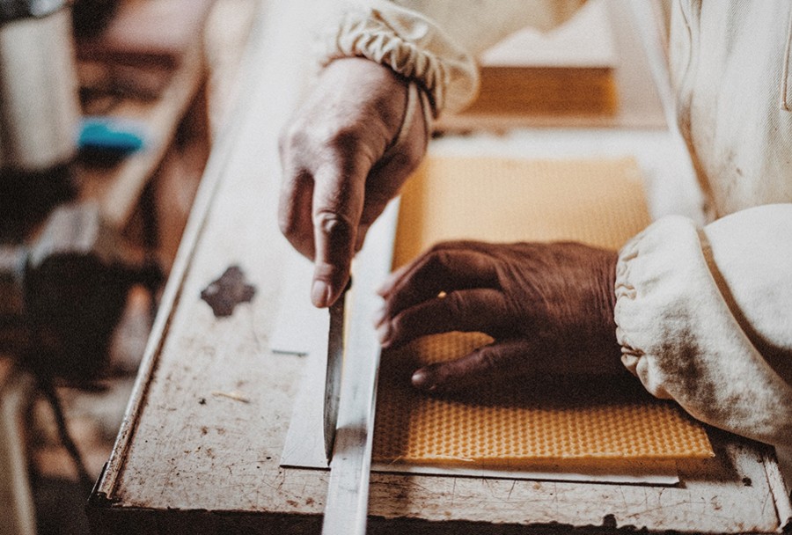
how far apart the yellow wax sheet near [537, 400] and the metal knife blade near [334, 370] 145 mm
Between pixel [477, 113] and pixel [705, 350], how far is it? 502 mm
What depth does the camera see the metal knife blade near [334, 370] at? 743 mm
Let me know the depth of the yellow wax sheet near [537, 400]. 756 mm
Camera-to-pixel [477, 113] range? 1126 mm
